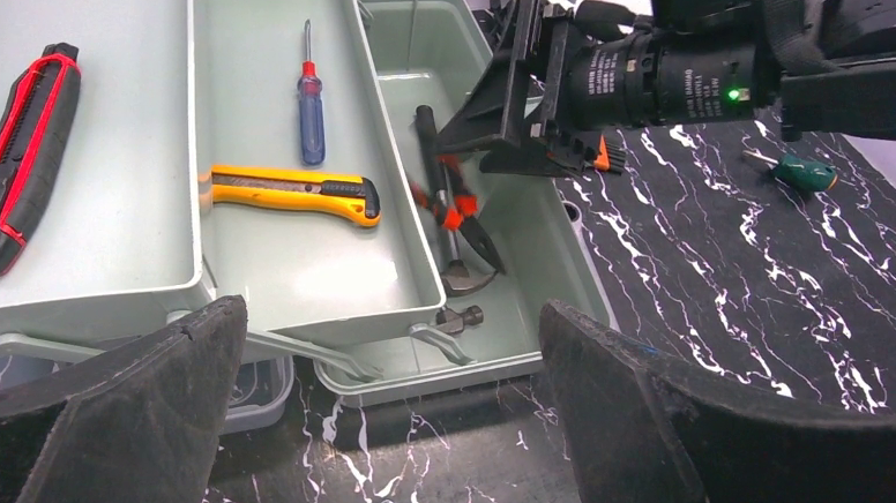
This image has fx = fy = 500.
Question: how far sideways is the blue screwdriver at 311,84 from the tool tip
Answer: Left 0.068 m

Question: How far must I translate sideways so my jaws align with the outer tray at 524,219?
Answer: Right 0.118 m

Question: depth of the outer tray at 524,219
Answer: Approximately 0.458 m

Question: What's the lateral misalignment of the yellow utility knife at 276,188 relative to the jaws?
Answer: Left 0.083 m

Question: At what distance from the camera does the blue screwdriver at 311,84 appear?
Answer: Approximately 0.402 m

